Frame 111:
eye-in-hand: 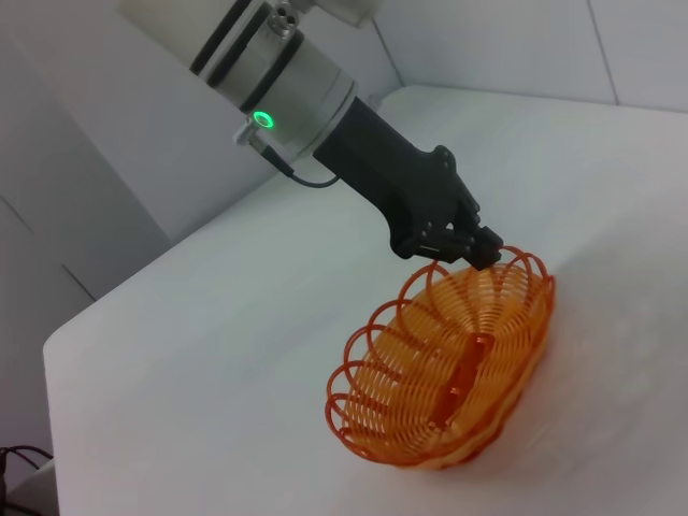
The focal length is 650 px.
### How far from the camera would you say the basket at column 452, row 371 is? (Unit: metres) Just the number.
0.42

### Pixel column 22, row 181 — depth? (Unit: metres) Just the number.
1.10

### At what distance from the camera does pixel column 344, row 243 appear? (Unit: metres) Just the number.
0.66

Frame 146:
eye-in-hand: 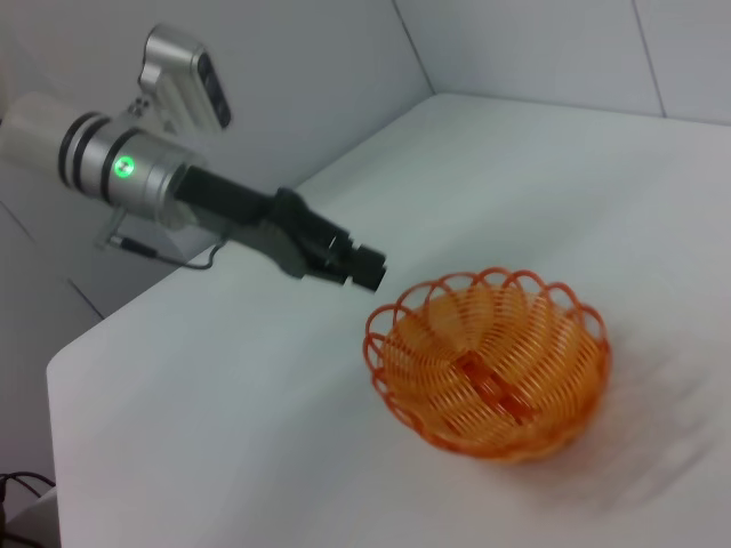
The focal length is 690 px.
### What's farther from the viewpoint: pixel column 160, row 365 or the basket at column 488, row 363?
pixel column 160, row 365

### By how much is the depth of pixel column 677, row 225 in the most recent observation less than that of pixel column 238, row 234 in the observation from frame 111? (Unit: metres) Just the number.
0.33

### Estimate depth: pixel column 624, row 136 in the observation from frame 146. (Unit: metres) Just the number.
0.61

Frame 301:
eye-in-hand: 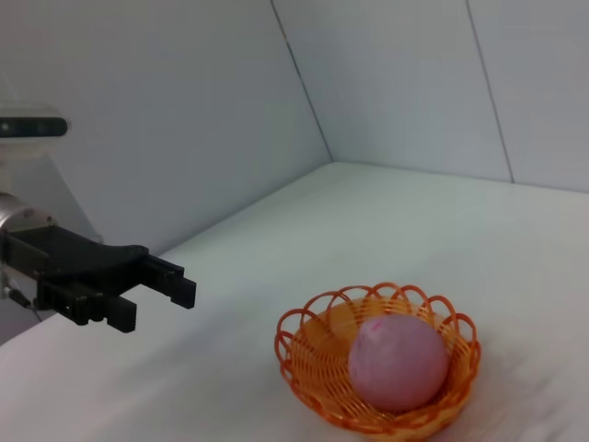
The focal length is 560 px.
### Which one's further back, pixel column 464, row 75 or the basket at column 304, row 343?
pixel column 464, row 75

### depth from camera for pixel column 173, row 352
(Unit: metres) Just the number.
0.59

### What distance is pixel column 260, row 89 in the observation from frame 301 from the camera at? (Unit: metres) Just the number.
0.91

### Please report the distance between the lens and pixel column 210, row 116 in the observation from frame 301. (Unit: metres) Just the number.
0.87

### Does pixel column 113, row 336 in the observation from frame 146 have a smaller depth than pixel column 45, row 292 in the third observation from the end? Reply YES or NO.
YES

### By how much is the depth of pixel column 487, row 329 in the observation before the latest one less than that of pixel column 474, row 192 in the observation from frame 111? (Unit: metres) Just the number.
0.16

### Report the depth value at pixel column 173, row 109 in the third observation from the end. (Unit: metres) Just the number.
0.83

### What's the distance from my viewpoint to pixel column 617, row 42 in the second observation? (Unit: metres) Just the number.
0.59

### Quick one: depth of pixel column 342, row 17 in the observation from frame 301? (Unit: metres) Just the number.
0.75

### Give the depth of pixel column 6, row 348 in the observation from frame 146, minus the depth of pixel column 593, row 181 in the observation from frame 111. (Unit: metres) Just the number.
0.64

